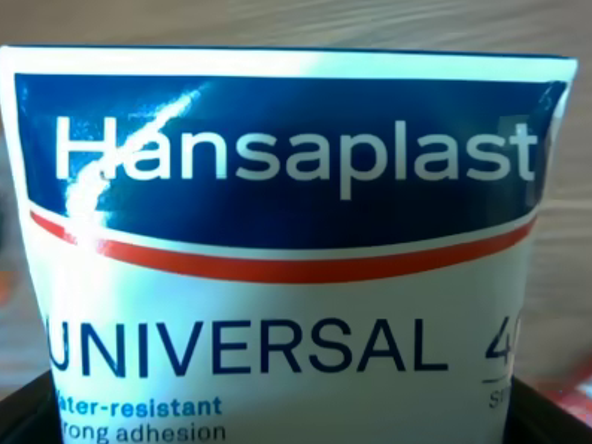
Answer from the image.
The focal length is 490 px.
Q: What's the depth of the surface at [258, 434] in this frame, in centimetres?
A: Depth: 6.5 centimetres.
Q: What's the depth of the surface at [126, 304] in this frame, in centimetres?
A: Depth: 6.0 centimetres.
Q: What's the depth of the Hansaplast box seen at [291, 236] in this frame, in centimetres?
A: Depth: 6.0 centimetres.
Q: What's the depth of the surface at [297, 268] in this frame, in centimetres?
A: Depth: 6.1 centimetres.
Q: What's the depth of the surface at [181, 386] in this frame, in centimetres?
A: Depth: 6.2 centimetres.
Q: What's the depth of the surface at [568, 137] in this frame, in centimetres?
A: Depth: 30.5 centimetres.
